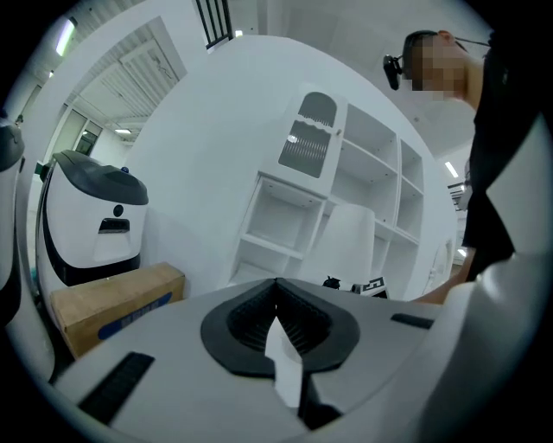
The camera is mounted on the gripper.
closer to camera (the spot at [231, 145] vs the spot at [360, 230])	the spot at [360, 230]
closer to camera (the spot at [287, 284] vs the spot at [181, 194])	the spot at [287, 284]
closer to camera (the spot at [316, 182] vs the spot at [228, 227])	the spot at [316, 182]
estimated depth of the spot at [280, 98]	773 mm
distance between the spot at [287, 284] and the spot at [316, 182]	479 mm
